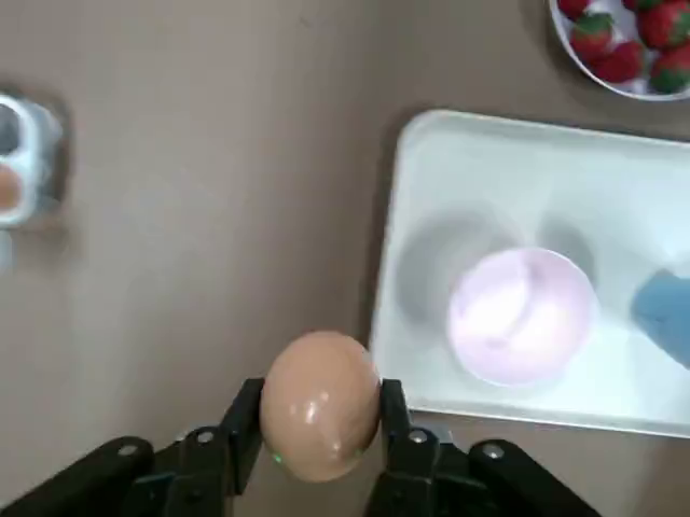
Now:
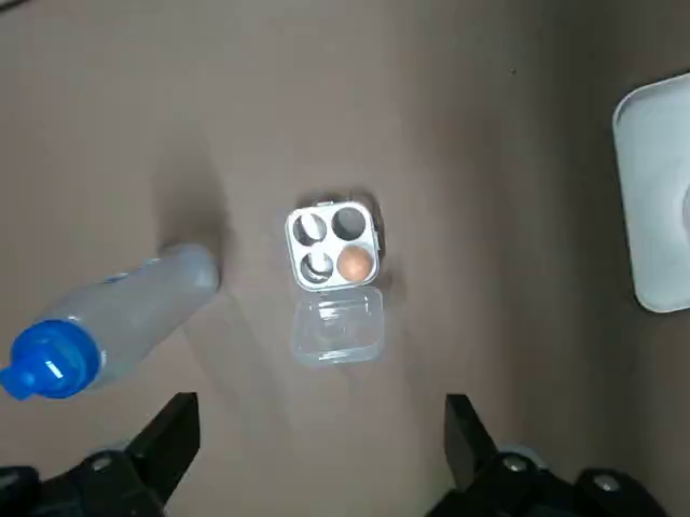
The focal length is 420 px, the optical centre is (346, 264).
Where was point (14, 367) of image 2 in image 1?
out of view
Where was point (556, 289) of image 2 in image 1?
[279, 332]
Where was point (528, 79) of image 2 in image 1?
[320, 40]
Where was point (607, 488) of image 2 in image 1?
on the gripper
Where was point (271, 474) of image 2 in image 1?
out of view
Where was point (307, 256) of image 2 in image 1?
out of view
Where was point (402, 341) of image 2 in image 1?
[60, 329]
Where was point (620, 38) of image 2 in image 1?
[445, 40]
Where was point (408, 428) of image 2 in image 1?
[38, 448]
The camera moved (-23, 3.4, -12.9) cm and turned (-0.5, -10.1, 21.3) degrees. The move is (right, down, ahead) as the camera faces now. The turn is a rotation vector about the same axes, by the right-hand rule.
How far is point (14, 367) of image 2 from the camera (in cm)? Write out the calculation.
In image 1: out of view, so can't triangulate
Estimated depth ~ 31.5 cm
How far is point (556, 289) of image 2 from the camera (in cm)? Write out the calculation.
In image 1: (279, 332)
Lens distortion: small
With the camera's turn undone = (279, 332) rotated by (0.5, 10.1, -21.3) degrees = (380, 334)
Disparity in x = 380 - 556 = -176 px
Pixels from centre = 380 - 346 = 34 px
Depth = (focal length * move right - pixels from centre * move ahead) / disparity = (420 * (-23) - 34 * (-12.9)) / (-176) = (-9660 - (-438.6)) / (-176) = -9221.4 / (-176) = 52.4 cm
